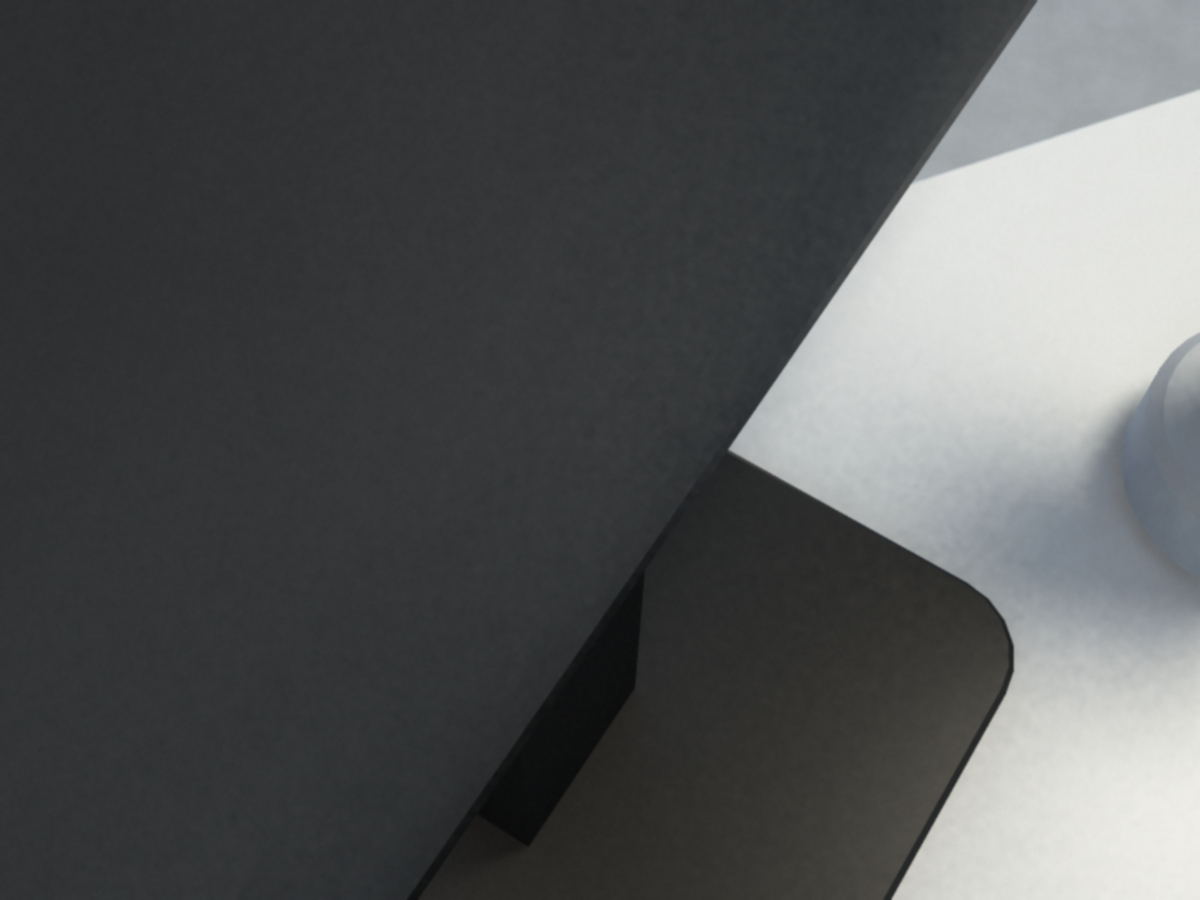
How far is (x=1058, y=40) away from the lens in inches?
67.24

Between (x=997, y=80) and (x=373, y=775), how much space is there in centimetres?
153.1

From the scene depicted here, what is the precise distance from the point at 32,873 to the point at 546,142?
97 millimetres

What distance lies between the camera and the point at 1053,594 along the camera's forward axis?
0.52 m

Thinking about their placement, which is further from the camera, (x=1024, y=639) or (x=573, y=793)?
(x=1024, y=639)

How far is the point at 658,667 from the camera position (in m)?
0.50

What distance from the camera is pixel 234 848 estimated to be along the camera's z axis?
8.99 inches

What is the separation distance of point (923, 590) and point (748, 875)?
10.1cm

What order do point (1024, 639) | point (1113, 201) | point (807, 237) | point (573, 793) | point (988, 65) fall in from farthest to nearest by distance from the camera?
point (1113, 201), point (1024, 639), point (573, 793), point (988, 65), point (807, 237)

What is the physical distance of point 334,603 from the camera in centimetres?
21.5

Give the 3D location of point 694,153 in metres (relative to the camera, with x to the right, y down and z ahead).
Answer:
(0.014, -0.043, 0.254)

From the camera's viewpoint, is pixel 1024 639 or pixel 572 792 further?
pixel 1024 639

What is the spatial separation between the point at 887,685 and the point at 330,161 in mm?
370

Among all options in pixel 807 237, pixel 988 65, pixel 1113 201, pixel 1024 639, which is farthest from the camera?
pixel 1113 201

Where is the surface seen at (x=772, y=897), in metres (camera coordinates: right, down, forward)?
(0.047, 0.121, 0.469)

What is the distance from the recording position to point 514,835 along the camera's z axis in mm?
474

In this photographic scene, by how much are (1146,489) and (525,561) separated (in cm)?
29.5

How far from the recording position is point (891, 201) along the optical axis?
415mm

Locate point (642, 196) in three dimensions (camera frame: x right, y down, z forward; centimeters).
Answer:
(0.6, -3.5, 24.2)

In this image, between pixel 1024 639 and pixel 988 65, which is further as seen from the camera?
pixel 1024 639

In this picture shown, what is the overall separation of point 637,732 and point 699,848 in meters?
0.04

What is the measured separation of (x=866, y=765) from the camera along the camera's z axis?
48.7 centimetres

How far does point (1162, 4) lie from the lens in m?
1.73
